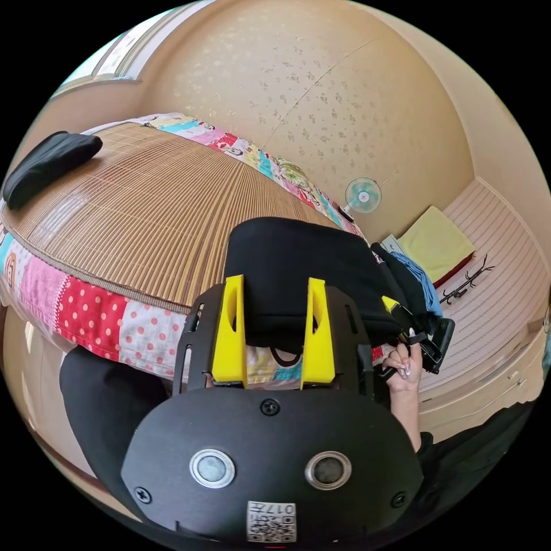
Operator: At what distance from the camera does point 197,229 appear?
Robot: Close to 31.2 centimeters.
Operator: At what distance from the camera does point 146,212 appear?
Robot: Close to 25.0 centimeters.
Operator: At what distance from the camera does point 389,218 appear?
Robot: Close to 177.8 centimeters.
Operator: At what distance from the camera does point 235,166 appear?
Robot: Close to 65.4 centimeters.
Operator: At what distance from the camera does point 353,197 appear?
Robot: Close to 147.1 centimeters.
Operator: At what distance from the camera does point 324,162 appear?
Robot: Close to 135.8 centimeters.
